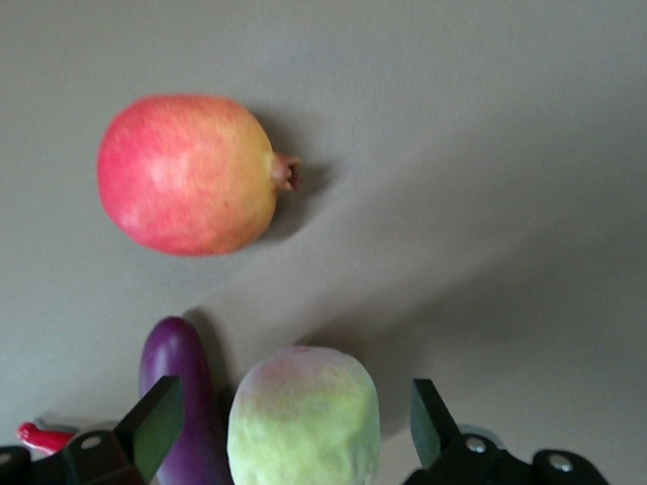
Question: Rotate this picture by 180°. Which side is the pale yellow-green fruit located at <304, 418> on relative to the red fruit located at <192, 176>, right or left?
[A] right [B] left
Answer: [B]

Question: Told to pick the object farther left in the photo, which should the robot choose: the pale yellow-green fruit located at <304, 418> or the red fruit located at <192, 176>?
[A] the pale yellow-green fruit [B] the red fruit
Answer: [B]

